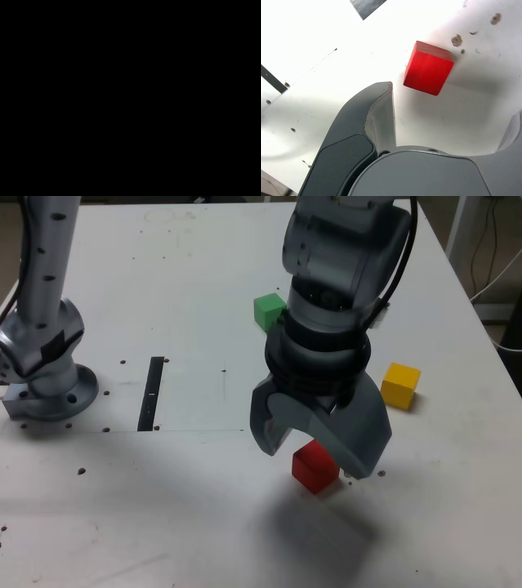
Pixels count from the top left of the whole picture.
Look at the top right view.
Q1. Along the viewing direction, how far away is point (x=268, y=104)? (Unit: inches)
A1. 11 inches

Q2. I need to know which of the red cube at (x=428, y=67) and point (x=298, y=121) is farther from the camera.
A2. point (x=298, y=121)

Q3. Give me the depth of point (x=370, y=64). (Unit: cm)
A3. 21 centimetres

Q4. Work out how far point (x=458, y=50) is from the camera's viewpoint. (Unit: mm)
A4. 181 millimetres

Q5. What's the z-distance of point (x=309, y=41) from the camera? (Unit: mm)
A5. 205 millimetres

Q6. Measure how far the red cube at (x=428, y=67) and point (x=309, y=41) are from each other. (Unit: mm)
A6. 157 millimetres

